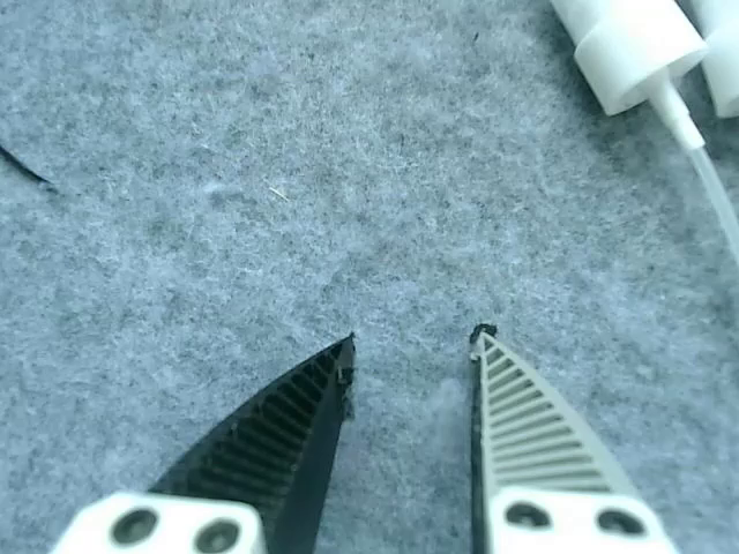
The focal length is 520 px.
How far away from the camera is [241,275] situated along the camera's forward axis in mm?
140

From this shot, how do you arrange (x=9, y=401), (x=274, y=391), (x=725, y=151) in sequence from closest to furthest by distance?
(x=274, y=391)
(x=725, y=151)
(x=9, y=401)

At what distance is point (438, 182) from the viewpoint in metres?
0.14

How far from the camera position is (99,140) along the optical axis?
148mm

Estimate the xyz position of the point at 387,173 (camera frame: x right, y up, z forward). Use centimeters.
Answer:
(0.5, 2.7, 13.7)

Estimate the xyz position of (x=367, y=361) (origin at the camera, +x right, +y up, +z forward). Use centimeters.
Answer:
(0.0, -2.2, 13.5)

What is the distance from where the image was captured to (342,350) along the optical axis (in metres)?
0.12

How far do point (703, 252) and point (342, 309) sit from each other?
89mm

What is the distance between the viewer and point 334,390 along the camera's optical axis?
11.3cm

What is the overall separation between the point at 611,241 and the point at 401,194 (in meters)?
0.05

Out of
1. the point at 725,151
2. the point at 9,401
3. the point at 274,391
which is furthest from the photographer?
the point at 9,401

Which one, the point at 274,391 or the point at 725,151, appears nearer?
the point at 274,391

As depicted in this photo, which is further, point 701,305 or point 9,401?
point 9,401

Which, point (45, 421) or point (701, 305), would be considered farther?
point (45, 421)

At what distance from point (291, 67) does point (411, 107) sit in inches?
1.37

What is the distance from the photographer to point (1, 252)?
0.15 m

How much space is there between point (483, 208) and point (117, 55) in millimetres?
112

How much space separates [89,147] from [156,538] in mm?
118

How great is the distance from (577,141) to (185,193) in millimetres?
104

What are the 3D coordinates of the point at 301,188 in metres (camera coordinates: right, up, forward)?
(-0.018, 0.023, 0.140)

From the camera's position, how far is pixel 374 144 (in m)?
0.14

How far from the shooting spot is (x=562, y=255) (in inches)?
5.13

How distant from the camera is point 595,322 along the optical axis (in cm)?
12.8
